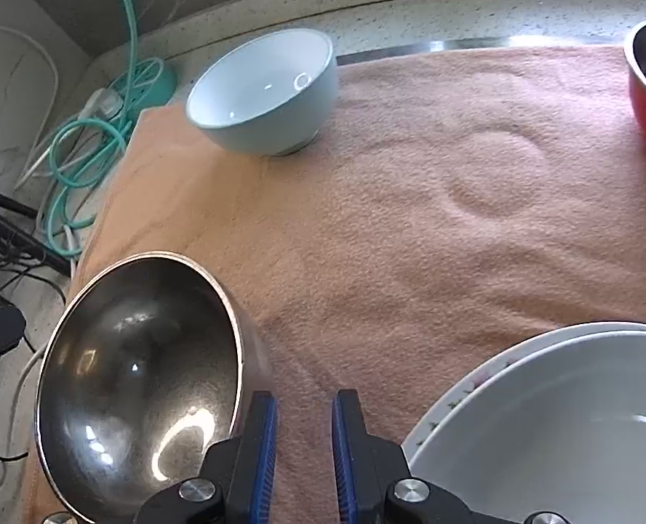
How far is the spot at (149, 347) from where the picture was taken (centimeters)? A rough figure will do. 25 cm
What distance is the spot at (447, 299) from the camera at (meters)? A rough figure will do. 0.23 m
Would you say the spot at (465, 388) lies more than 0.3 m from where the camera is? no
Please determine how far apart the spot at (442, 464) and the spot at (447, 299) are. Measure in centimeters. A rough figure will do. 10 cm
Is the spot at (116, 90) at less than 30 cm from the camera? no
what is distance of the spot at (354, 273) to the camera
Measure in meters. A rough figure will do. 0.26 m
